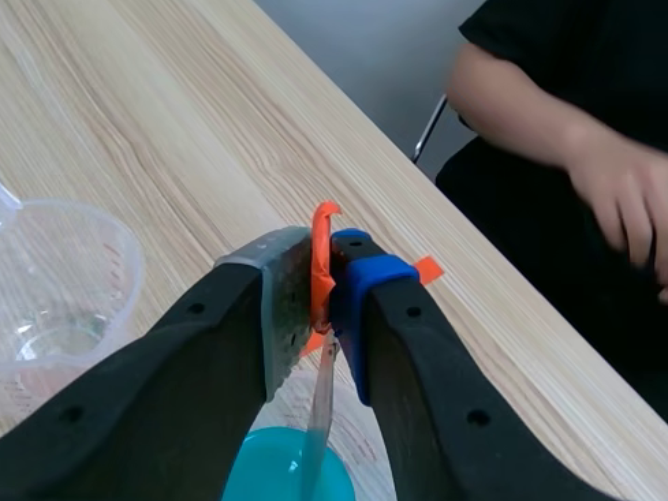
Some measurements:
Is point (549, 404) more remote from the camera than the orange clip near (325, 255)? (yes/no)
yes
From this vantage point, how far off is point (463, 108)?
63.6 centimetres
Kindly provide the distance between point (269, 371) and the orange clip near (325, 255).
2.7 centimetres
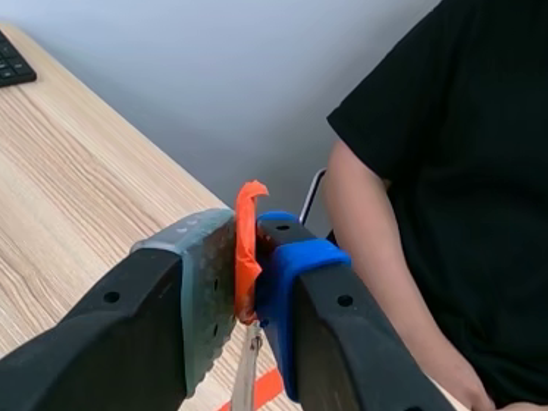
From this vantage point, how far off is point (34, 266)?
51.1 centimetres
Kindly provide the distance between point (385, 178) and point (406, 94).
11.2 centimetres
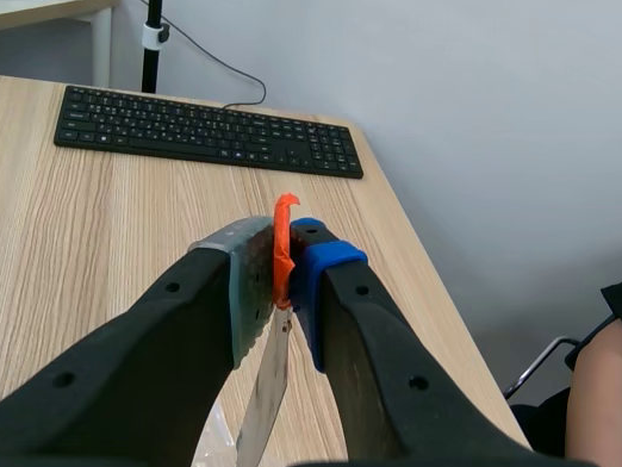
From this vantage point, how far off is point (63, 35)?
90.3 centimetres
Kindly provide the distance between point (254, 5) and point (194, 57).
17.8 centimetres
